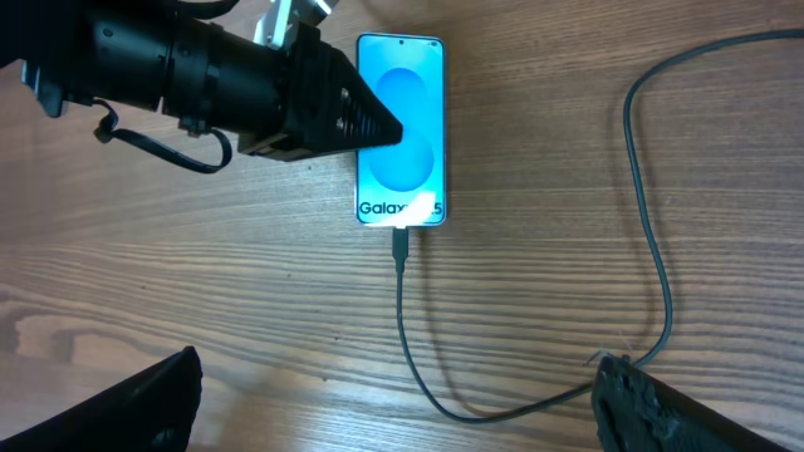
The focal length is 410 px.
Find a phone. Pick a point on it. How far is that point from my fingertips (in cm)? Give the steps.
Where the fingertips would meet: at (397, 374), depth ≈ 9.5 cm
Phone: at (400, 193), depth ≈ 31.5 cm
Ahead = object depth - fingertip depth = 31.5 - 9.5 = 22.0 cm
Right of the fingertips ≈ 0.2 cm
Down from the fingertips ≈ -5.9 cm
Total distance = √(ahead² + right² + down²) = √(22.0² + 0.2² + (-5.9)²) = 22.8 cm
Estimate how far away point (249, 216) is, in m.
0.399
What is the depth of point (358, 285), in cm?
35.2
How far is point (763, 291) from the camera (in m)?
0.246
